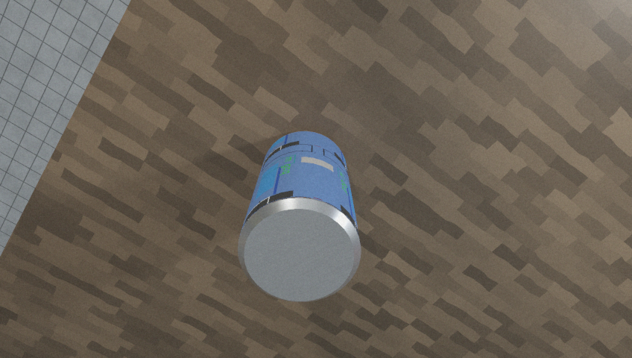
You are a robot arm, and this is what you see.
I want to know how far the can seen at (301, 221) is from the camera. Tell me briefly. The can seen at (301, 221) has a depth from the camera of 0.21m.
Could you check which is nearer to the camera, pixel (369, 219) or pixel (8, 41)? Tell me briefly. Between pixel (369, 219) and pixel (8, 41), the one that comes first in depth is pixel (369, 219).
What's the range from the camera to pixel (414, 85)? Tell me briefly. The z-distance from the camera to pixel (414, 85) is 0.30m.
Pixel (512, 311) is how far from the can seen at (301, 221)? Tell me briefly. The distance from the can seen at (301, 221) to pixel (512, 311) is 0.28m.
